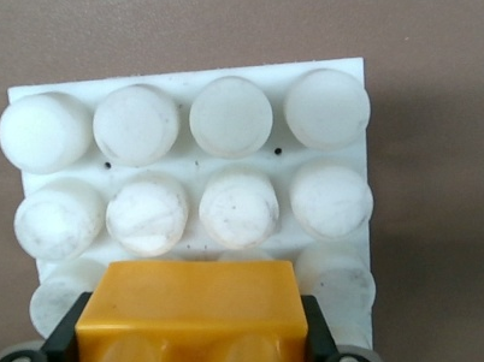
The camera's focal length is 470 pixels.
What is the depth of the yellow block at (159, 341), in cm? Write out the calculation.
Physical size ≈ 6.1 cm
Edge pixels: (77, 341), (306, 341)
Size in pixels = 306 − 77 = 229 px
Distance from the camera = focal length × physical size / size in pixels = 470 × 6.1 / 229 = 12.5 cm
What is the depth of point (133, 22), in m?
0.17
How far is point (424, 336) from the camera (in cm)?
18.8
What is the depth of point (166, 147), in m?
0.16
